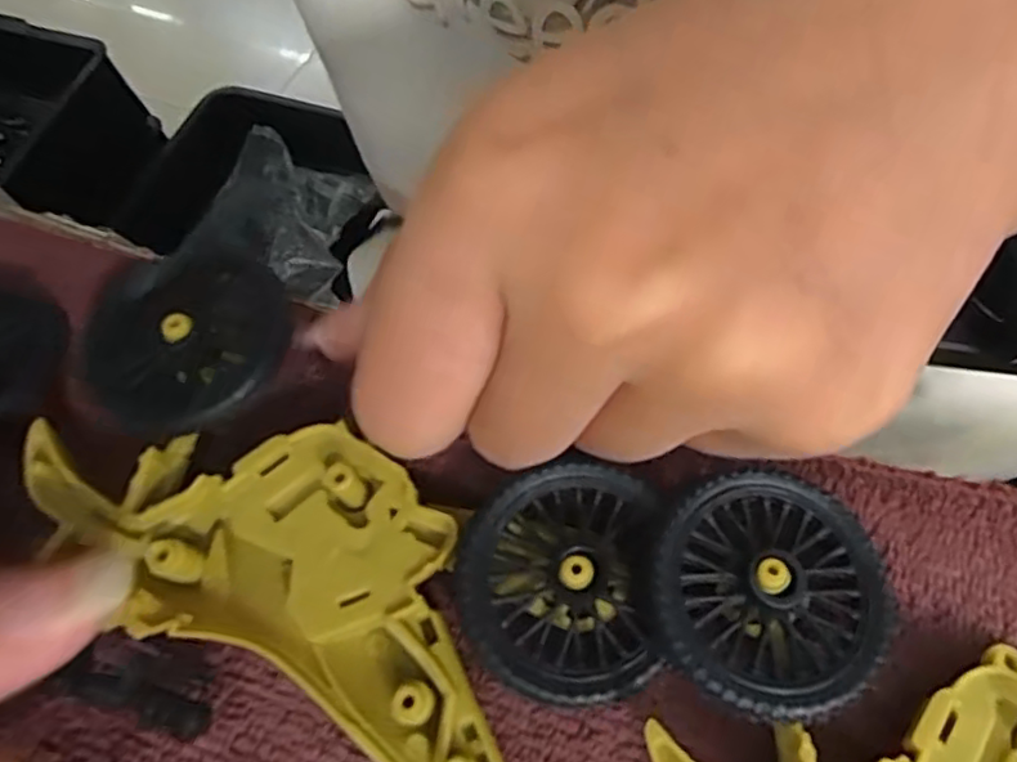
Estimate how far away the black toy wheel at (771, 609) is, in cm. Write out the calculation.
Edges: (767, 468), (769, 721)
Real size ≈ 3.9 cm
Size in pixels = √((769 - 767)² + (721 - 468)²) = 253 px
Focal length ≈ 740 px
Depth = focal length · real size / size in pixels = 740 · 3.9 / 253 = 11.4 cm
